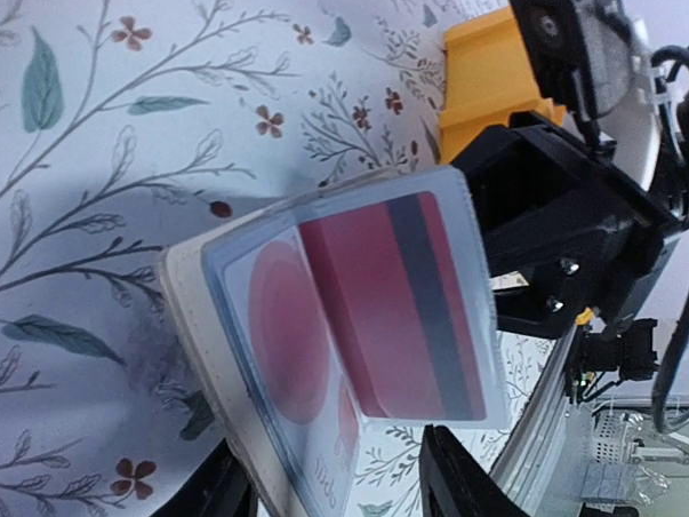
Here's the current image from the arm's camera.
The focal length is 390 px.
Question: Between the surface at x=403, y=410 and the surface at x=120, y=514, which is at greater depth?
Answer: surface at x=403, y=410

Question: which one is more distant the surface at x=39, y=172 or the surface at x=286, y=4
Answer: surface at x=286, y=4

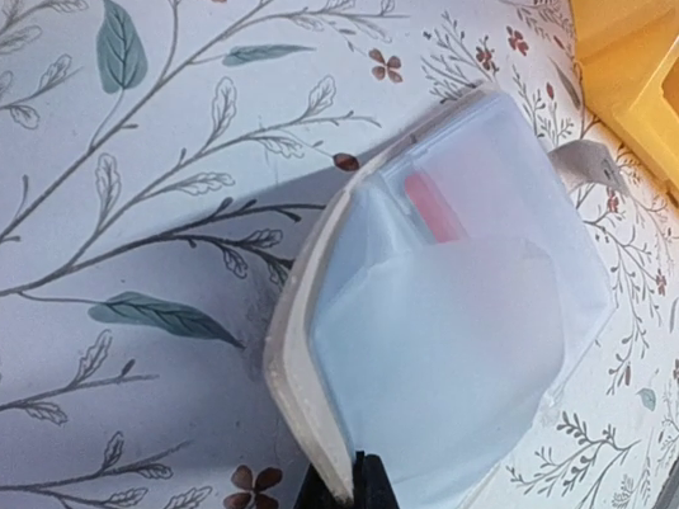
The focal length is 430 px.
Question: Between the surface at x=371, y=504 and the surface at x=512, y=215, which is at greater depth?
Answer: surface at x=512, y=215

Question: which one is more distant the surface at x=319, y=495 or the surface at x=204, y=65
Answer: surface at x=204, y=65

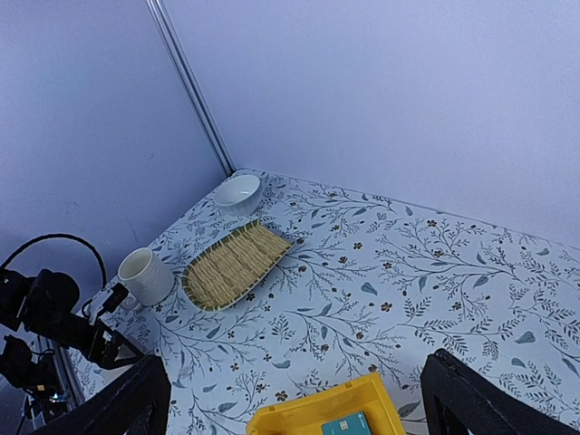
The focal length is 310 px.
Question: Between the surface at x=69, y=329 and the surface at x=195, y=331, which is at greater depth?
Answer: surface at x=195, y=331

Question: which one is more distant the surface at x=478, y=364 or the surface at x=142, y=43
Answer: surface at x=142, y=43

